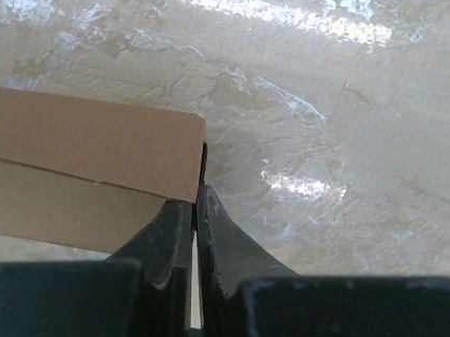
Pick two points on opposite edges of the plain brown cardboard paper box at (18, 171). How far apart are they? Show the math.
Actual span ≈ 6.0 cm
Edges: (10, 235), (30, 92)
Span in pixels = √((30 − 10)² + (235 − 92)²) = 144 px
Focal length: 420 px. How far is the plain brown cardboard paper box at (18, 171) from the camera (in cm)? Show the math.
Distance from the camera = focal length × actual span / span in pixels = 420 × 6.0 / 144 = 17.5 cm
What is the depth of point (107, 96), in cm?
25.2
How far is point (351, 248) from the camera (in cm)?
27.0
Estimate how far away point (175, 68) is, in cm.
24.8
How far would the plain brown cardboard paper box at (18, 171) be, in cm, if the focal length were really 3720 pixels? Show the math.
Distance from the camera = focal length × actual span / span in pixels = 3720 × 6.0 / 144 = 155.0 cm
